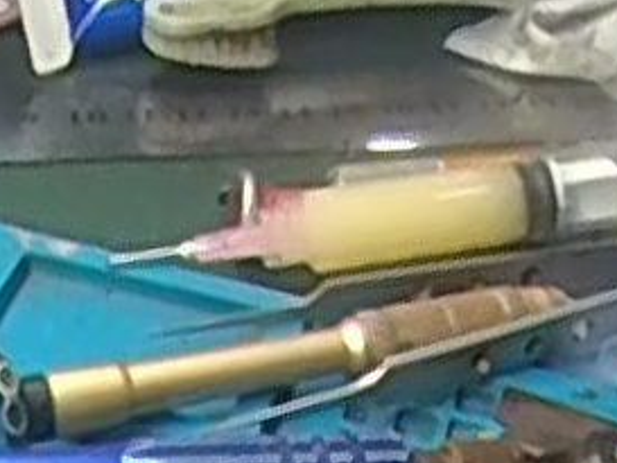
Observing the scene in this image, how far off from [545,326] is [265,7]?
0.09 meters

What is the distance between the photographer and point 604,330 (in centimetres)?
27.3

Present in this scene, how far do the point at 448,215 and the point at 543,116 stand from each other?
0.06 metres

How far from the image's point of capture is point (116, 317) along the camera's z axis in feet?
0.89

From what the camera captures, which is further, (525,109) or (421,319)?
(525,109)

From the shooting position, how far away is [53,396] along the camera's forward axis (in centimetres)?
23.6

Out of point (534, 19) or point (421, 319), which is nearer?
point (421, 319)

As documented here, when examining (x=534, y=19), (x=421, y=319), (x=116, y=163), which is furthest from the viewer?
(x=534, y=19)

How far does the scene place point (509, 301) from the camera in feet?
0.86

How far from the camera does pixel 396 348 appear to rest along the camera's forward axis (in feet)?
0.84

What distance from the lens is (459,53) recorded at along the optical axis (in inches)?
13.53

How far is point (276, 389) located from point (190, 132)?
82mm

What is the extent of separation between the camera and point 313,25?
0.33m

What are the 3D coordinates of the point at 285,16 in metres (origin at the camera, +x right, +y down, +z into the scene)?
(-0.004, -0.042, 0.325)

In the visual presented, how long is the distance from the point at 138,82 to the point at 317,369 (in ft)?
0.29

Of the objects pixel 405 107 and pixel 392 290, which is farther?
pixel 405 107

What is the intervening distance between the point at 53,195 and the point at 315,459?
0.308 ft

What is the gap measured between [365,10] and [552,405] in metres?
0.10

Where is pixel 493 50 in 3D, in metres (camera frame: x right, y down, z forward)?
(0.038, -0.037, 0.341)

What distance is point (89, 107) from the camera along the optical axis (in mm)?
318

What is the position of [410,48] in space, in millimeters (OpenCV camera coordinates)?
(21, -37, 337)

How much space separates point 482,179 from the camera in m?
0.28

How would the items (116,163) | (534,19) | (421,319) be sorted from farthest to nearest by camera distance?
(534,19), (116,163), (421,319)
